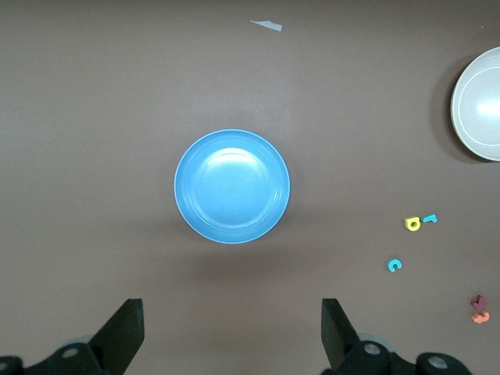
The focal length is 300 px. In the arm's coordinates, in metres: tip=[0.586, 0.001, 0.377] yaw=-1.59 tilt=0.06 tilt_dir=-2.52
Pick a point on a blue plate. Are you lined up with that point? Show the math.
Blue plate: at (231, 186)
Where the gripper would land: (239, 197)
Offset right in the picture ≈ -0.014 m
Offset up in the picture ≈ 0.021 m
Picture right, in the arm's axes = (cos(yaw), sin(yaw)) = (cos(-1.59), sin(-1.59)) = (-0.019, -1.000)
Picture up, in the arm's axes = (-sin(yaw), cos(yaw)) = (1.000, -0.019)
Move = offset right * picture right + offset up * picture up = -0.014 * (-0.019, -1.000) + 0.021 * (1.000, -0.019) = (0.021, 0.014) m
Goal = tip + move = (0.586, 0.001) + (0.021, 0.014) = (0.607, 0.015) m
Length of the move = sqrt(0.021^2 + 0.014^2) = 0.025 m
Lined up (within 0.02 m)? 0.025 >= 0.02, so no
